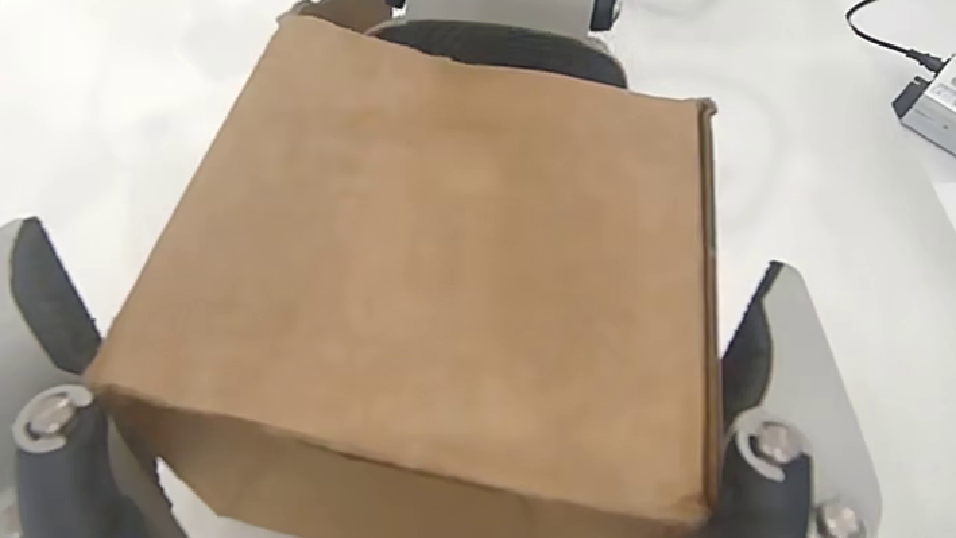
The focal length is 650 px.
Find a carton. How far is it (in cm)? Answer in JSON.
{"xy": [436, 269], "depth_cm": 9.4}
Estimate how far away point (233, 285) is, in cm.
9.3
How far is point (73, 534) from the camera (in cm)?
7.0
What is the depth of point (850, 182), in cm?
21.6
